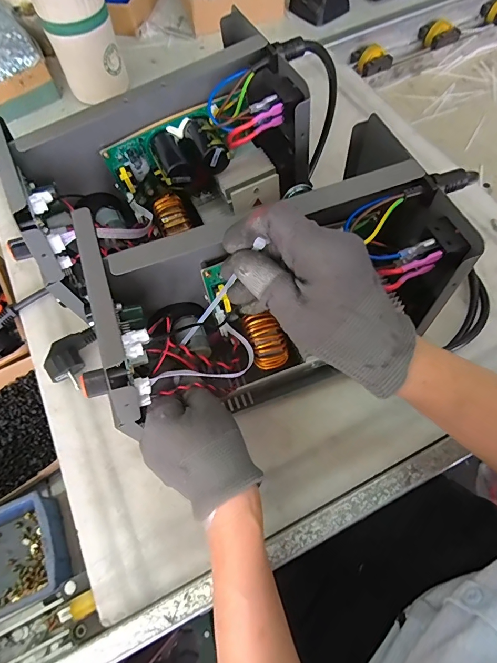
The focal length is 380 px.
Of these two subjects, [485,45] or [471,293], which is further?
[485,45]

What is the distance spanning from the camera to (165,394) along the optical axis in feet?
0.95

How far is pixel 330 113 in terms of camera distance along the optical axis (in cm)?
43.2

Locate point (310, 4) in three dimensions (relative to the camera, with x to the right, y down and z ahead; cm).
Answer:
(11.1, -59.0, 69.2)

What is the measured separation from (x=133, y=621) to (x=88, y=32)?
704mm

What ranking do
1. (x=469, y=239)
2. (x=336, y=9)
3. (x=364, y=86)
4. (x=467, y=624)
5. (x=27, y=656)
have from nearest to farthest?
(x=467, y=624)
(x=469, y=239)
(x=27, y=656)
(x=364, y=86)
(x=336, y=9)

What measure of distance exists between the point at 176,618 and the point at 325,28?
90.1 centimetres

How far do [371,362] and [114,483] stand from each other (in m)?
0.28

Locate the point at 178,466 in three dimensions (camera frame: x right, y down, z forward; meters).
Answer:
(-0.049, 0.095, 0.270)

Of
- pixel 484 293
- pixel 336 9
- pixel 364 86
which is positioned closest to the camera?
pixel 484 293

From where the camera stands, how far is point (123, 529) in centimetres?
35.0

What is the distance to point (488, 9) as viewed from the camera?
0.75 metres

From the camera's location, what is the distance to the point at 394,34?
27.93 inches

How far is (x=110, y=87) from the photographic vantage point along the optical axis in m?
0.60

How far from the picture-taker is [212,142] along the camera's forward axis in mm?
345

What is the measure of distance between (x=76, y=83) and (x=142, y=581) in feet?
2.22

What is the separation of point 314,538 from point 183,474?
14.5 cm

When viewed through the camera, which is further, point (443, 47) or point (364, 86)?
point (443, 47)

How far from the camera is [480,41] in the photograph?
754 mm

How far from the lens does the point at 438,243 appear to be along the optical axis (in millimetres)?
263

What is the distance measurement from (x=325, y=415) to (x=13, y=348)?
0.39 meters

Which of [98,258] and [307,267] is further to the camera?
[98,258]

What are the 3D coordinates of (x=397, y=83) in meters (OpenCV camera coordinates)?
(0.279, -0.463, 0.718)
